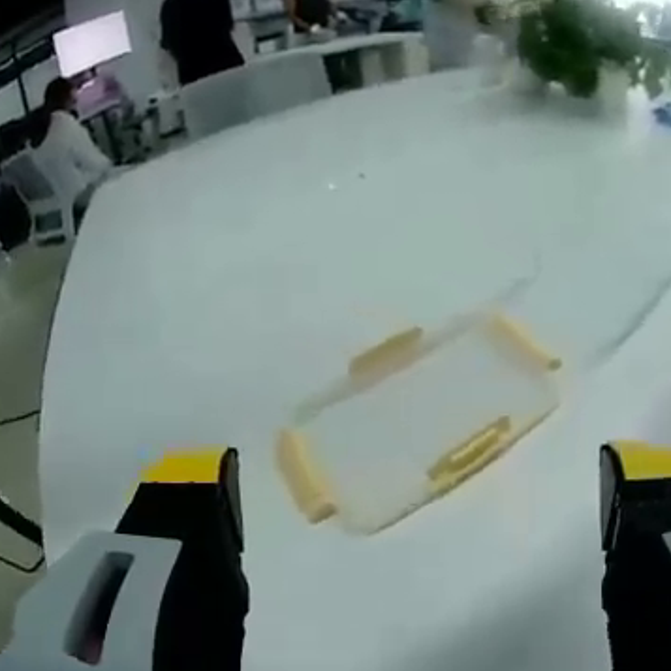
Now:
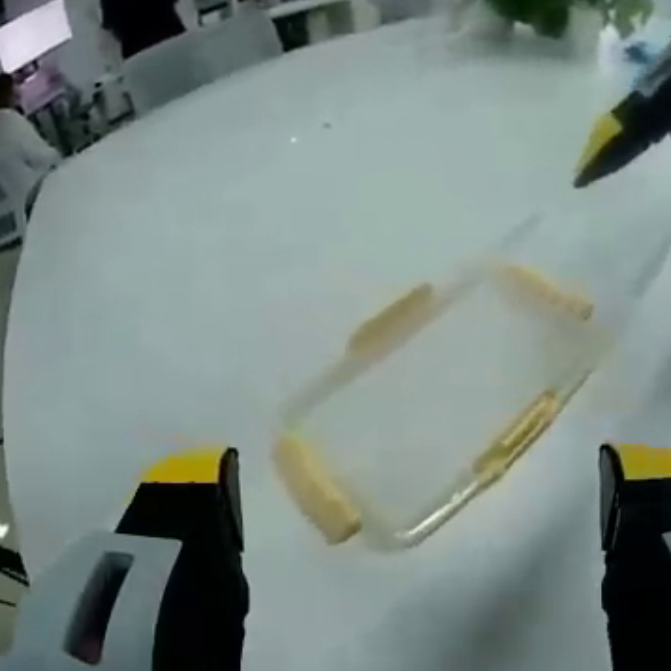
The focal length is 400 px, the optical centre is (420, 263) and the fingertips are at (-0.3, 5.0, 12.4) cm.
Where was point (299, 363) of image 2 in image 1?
[308, 379]
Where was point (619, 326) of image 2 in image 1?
[583, 377]
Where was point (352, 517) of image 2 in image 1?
[331, 503]
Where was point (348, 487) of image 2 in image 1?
[334, 482]
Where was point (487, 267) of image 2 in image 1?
[477, 317]
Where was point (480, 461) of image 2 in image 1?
[433, 470]
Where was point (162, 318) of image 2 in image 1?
[195, 330]
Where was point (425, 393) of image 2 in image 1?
[405, 415]
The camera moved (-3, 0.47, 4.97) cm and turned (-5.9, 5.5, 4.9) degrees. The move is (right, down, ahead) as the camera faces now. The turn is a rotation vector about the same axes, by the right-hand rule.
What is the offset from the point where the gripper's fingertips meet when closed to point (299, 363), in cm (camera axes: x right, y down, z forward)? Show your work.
In image 1: (308, 379)
Lens distortion: small
With the camera's turn undone = (308, 379) rotated by (5.9, -5.5, -4.9) degrees = (278, 349)
Disparity in x = 278 - 299 = -21 px
Pixels from centre = 278 - 420 = -142 px
Depth = (focal length * move right - pixels from centre * move ahead) / disparity = (400 * (-3) - (-142) * 4.97) / (-21) = (-1200 - (-705.74)) / (-21) = -494.26 / (-21) = 23.5 cm
Right of the camera: about -7.5 cm
Down from the camera: about 6.2 cm
From the fingertips = (right, down, depth) - fingertips = (-7.5, 6.2, 23.5) - (-0.3, 5.0, 12.4) = (-7.2, 1.2, 11.1) cm
Between the fingers? no
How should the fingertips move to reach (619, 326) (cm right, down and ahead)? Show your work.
In image 1: (583, 377)
Lens distortion: large, but it has little effect on this depth
With the camera's turn undone = (583, 377) rotated by (5.9, -5.5, -4.9) degrees = (544, 319)
Disparity in x = 544 - 619 = -75 px
Pixels from centre = 544 - 420 = 124 px
Depth = (focal length * move right - pixels from centre * move ahead) / disparity = (400 * (-3) - 124 * 4.97) / (-75) = (-1200 - 616.28) / (-75) = -1816.28 / (-75) = 24.2 cm
Right of the camera: about 13.3 cm
Down from the camera: about 4.2 cm
From the fingertips = (right, down, depth) - fingertips = (13.3, 4.2, 24.2) - (-0.3, 5.0, 12.4) = (13.6, -0.8, 11.8) cm
Between the fingers? no
